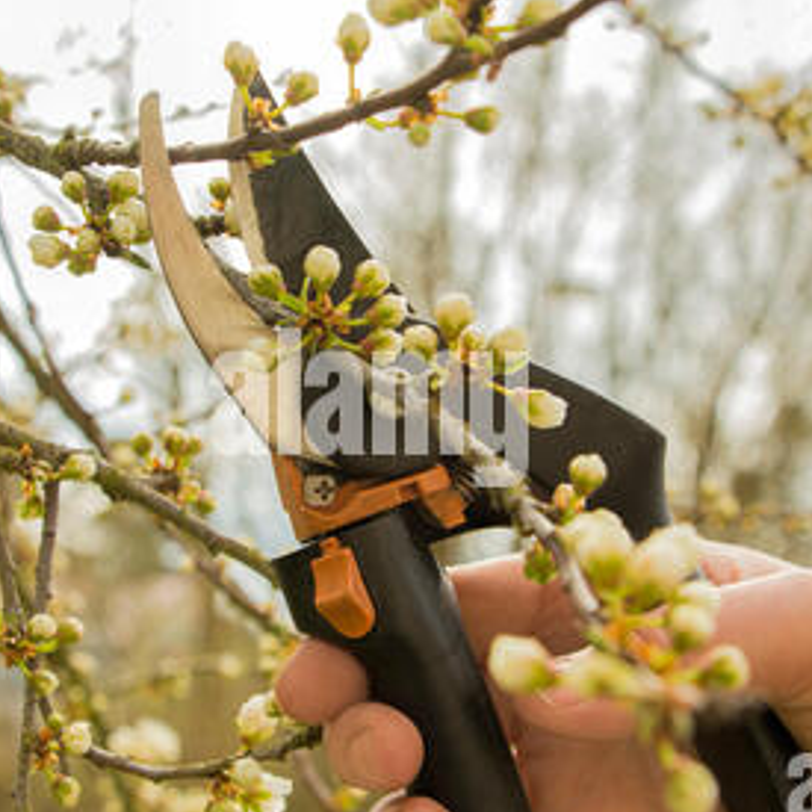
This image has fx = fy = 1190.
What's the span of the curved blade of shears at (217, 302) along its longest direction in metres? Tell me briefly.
Approximately 0.072 meters.

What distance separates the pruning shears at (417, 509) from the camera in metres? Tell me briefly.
I'd estimate 0.241 meters.

